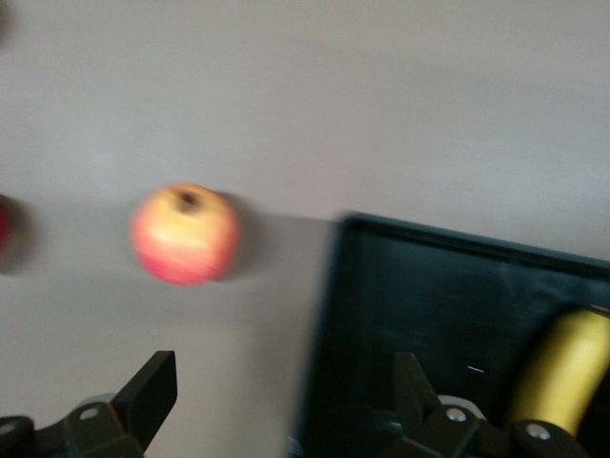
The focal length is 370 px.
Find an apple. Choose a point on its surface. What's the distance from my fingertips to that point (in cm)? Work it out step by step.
Where the fingertips would meet: pixel (284, 372), depth ≈ 16.4 cm
Apple: pixel (185, 228), depth ≈ 25.8 cm
Forward = object depth - fingertip depth = 25.8 - 16.4 = 9.4 cm
Right of the fingertips ≈ -7.5 cm
Down from the fingertips ≈ -6.5 cm
Straight-line distance = √(forward² + right² + down²) = √(9.4² + (-7.5)² + (-6.5)²) = 13.7 cm
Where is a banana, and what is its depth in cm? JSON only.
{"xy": [559, 381], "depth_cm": 29.5}
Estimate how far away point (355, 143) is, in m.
0.321
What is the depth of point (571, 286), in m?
0.326
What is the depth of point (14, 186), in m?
0.330
